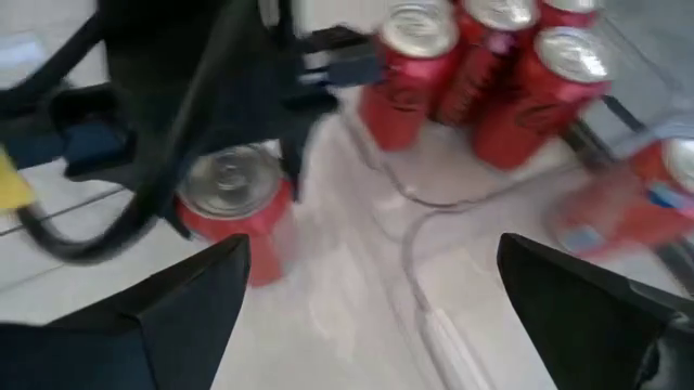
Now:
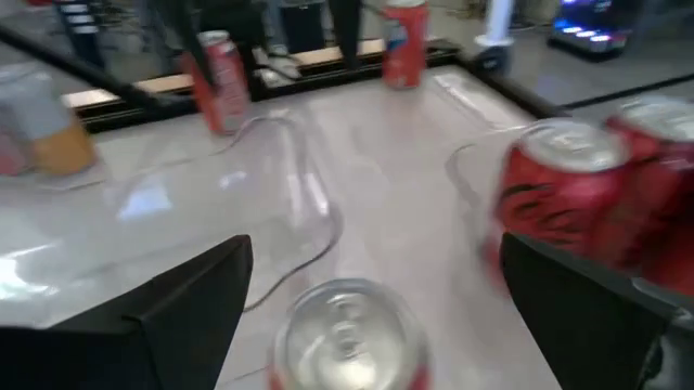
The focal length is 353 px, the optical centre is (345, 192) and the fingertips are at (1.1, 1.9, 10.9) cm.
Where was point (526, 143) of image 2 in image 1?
[385, 28]
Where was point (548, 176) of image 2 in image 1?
[396, 59]
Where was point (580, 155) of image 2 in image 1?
[422, 41]
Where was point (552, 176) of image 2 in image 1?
[398, 59]
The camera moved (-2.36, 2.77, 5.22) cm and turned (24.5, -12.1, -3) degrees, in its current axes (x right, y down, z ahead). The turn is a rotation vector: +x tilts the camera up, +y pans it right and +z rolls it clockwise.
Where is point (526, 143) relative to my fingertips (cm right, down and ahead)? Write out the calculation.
Match in image 1: (385, 28)
Lens distortion: small
Without the rotation = (385, 28) rotated by (-24.5, 12.1, 3) degrees = (461, 190)
Parallax in x = 461 − 526 = -65 px
Pixels from centre = 461 − 345 = 116 px
Depth = (focal length × move right − pixels from centre × move ahead) / parallax = (353 × (-2.36) − 116 × 5.22) / (-65) = (-833.08 − 605.52) / (-65) = -1438.6 / (-65) = 22.1 cm
Right of the camera = (x − centre x) × depth / focal length = (526 − 345) × 22.1 / 353 = 11.3 cm
Down from the camera = (y − centre y) × depth / focal length = (143 − 192) × 22.1 / 353 = -3.1 cm
From the fingertips = (right, down, depth) − fingertips = (11.3, -3.1, 22.1) − (1.1, 1.9, 10.9) = (10.2, -5.0, 11.2) cm
Between the fingers? no
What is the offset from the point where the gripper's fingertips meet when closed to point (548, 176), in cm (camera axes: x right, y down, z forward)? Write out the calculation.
Match in image 1: (396, 59)
Lens distortion: small
Without the rotation = (396, 59) rotated by (-24.5, 12.1, 3) degrees = (474, 218)
Parallax in x = 474 − 548 = -74 px
Pixels from centre = 474 − 345 = 129 px
Depth = (focal length × move right − pixels from centre × move ahead) / parallax = (353 × (-2.36) − 129 × 5.22) / (-74) = (-833.08 − 673.38) / (-74) = -1506.46 / (-74) = 20.4 cm
Right of the camera ≈ 11.9 cm
Down from the camera ≈ -1.0 cm
From the fingertips = (right, down, depth) − fingertips = (11.9, -1.0, 20.4) − (1.1, 1.9, 10.9) = (10.8, -2.9, 9.5) cm
Between the fingers? no
